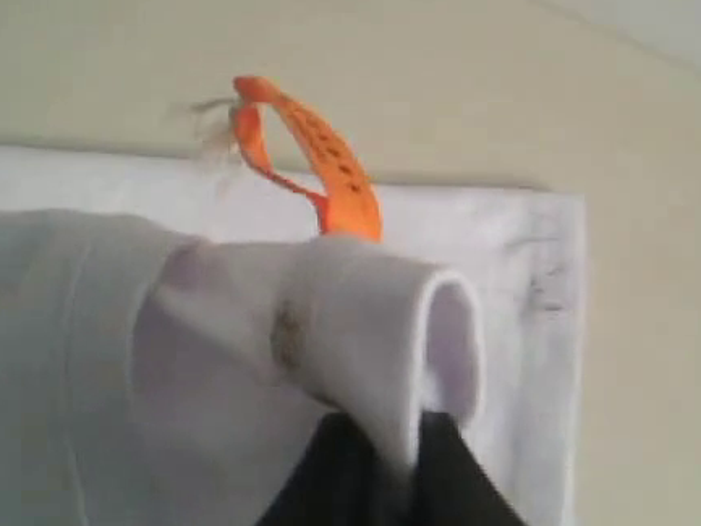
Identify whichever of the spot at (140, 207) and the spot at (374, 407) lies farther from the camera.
The spot at (140, 207)
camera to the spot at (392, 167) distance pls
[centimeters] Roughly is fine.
About 32 centimeters
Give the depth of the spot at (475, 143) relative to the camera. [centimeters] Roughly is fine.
About 32 centimeters
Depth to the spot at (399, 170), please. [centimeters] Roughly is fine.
About 32 centimeters
